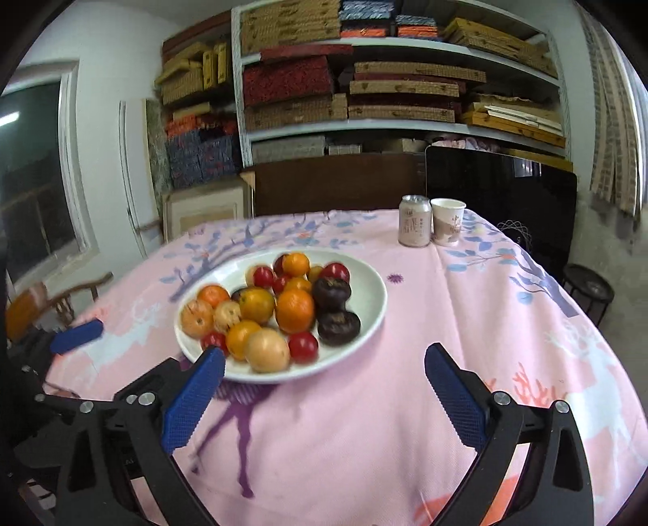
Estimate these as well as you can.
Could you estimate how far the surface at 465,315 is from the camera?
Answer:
26.8 centimetres
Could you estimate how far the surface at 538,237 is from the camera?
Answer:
95.7 centimetres
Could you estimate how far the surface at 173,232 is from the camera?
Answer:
131.8 centimetres
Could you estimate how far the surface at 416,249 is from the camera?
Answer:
44.9 centimetres
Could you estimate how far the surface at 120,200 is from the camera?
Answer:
100.1 centimetres
